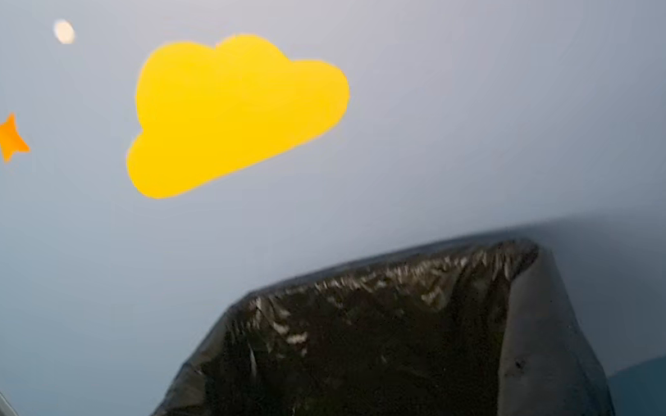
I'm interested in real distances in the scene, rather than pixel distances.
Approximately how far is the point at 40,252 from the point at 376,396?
43.7cm

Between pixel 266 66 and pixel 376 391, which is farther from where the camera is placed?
pixel 376 391

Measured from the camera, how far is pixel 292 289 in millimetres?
514

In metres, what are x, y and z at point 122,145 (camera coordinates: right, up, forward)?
(-0.220, 0.062, 0.544)

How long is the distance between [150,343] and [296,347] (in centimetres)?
25.1

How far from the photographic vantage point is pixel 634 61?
426mm

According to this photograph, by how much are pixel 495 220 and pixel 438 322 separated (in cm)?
10.0

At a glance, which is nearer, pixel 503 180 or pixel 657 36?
pixel 657 36

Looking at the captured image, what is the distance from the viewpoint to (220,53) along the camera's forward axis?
47.9 centimetres

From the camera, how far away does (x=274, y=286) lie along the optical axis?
537 millimetres

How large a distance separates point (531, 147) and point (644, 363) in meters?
0.228

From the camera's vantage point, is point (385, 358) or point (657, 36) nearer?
point (657, 36)

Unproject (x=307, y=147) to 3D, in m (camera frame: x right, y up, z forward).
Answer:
(-0.027, 0.052, 0.507)

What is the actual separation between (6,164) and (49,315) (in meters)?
0.214

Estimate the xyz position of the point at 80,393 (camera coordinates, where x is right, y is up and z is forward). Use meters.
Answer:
(-0.375, -0.257, 0.766)

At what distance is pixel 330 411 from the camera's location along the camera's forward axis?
554 millimetres

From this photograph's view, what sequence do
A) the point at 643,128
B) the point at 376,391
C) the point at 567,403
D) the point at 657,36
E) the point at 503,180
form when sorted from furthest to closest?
the point at 376,391, the point at 503,180, the point at 643,128, the point at 657,36, the point at 567,403

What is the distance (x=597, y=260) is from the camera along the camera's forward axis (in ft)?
1.665

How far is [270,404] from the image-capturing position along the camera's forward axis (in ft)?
1.723

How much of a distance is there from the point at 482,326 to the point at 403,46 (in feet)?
0.703

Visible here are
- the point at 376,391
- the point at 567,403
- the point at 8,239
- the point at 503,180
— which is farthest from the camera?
the point at 8,239

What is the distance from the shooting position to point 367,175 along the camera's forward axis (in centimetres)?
50.9

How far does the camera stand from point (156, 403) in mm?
734
